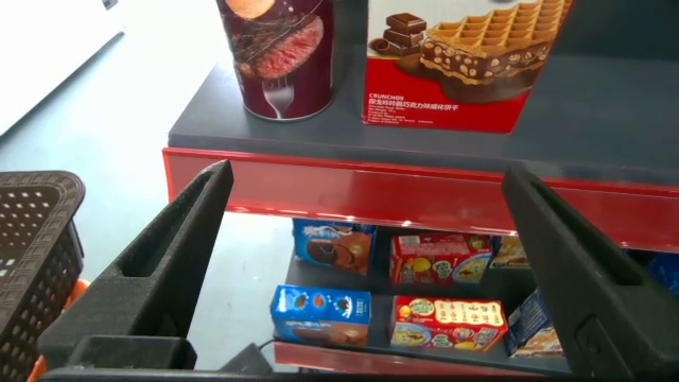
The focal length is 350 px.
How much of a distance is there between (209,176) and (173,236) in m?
0.03

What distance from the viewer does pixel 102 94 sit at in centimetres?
167.6

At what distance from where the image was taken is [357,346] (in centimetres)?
50.9

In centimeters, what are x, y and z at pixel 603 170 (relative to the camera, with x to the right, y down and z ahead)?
(15.6, -1.5, 20.4)

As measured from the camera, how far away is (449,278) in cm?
57.2

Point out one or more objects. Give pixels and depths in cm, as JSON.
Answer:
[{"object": "basket", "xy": [36, 256], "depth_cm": 23.8}]

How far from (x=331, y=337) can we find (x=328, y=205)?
0.34 meters

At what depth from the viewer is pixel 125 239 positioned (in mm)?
1199

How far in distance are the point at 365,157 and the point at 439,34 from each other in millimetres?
79

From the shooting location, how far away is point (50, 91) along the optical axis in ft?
5.48

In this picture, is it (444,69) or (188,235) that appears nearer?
(188,235)

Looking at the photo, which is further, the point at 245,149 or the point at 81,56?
the point at 81,56

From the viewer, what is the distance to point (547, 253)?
0.322ft

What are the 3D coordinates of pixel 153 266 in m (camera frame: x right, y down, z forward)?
(-0.046, 0.017, 0.085)

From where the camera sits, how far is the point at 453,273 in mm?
564

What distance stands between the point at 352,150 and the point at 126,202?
52.84 inches

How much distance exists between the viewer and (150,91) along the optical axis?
1.69m
